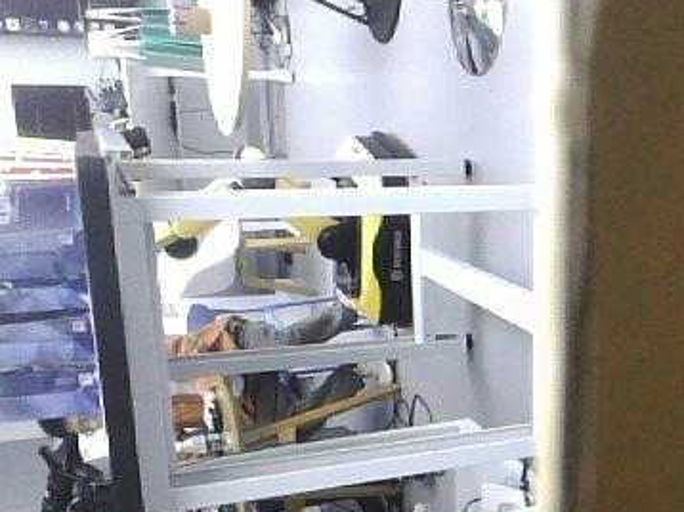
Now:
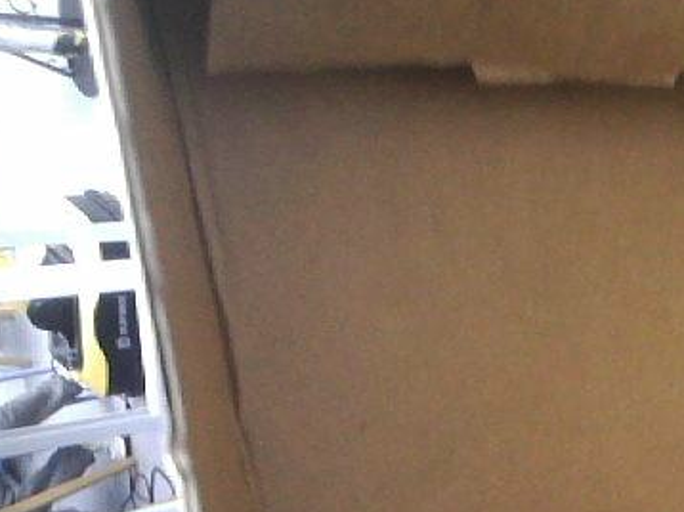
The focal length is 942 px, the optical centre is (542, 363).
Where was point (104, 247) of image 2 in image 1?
[385, 180]
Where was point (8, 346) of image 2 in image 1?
[299, 277]
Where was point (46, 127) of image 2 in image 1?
[343, 71]
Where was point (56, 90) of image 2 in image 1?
[352, 39]
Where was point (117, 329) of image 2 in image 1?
[392, 262]
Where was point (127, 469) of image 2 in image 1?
[391, 393]
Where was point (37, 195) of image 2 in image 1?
[330, 134]
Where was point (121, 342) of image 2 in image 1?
[394, 275]
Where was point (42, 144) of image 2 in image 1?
[339, 87]
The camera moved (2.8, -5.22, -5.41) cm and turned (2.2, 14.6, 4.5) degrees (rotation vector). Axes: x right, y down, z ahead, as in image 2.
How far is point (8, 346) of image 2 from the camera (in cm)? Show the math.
Match in image 1: (299, 277)
Lens distortion: small
Corrected for the turn = (299, 277) rotated by (-2.2, -14.6, -4.5) degrees = (14, 338)
Parallax in y = 338 - 346 = -8 px, too small to triangulate
Estimated depth: about 470.7 cm
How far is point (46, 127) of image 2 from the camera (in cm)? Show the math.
Match in image 1: (343, 71)
Lens distortion: small
Corrected for the turn = (343, 71) rotated by (-2.2, -14.6, -4.5) degrees = (52, 112)
Parallax in y = 112 - 127 = -15 px
Pixels from centre = 112 - 363 = -251 px
Depth = (focal length * move down - pixels from centre * move ahead) / parallax = (942 * (-5.22) - (-251) * (-5.41)) / (-15) = (-4917.24 - 1357.91) / (-15) = -6275.15 / (-15) = 418.3 cm
